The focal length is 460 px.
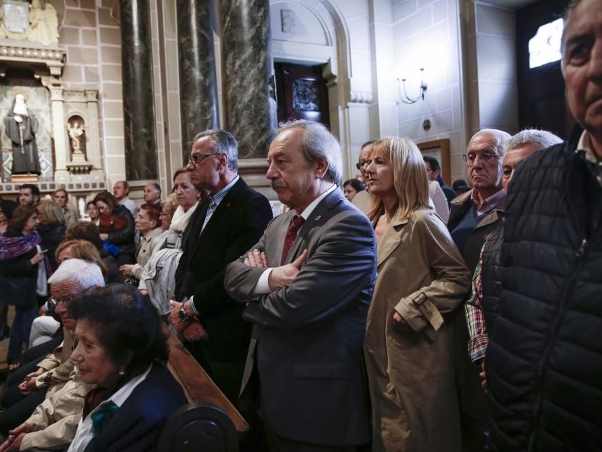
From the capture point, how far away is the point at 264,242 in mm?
2079

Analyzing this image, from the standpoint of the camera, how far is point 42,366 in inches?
104

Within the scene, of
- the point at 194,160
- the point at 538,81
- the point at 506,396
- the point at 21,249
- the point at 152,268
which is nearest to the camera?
the point at 506,396

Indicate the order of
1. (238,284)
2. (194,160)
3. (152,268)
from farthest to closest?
(152,268), (194,160), (238,284)

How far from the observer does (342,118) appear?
8156 mm

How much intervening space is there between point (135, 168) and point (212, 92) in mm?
2789

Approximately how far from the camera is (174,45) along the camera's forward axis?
629 centimetres

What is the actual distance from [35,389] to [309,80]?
6859 millimetres

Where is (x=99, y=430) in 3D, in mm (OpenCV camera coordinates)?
(-666, 675, 1508)

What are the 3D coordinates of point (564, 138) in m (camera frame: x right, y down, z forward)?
(3.53, -1.17, 6.19)

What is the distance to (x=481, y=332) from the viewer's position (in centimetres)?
159

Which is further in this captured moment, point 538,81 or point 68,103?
point 68,103

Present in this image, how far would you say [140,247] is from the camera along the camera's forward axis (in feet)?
13.7

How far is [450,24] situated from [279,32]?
2710 millimetres

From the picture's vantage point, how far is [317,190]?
188 centimetres

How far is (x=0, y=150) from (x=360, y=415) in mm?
10080

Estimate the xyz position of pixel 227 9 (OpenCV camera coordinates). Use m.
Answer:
(-0.76, -2.24, 4.74)

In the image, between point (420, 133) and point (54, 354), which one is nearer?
point (54, 354)

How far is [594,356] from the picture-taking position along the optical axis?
0.84 m

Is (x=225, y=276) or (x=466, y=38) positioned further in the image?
(x=466, y=38)

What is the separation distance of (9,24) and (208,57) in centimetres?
568

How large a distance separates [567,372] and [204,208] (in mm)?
2169

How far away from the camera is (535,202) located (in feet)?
3.38
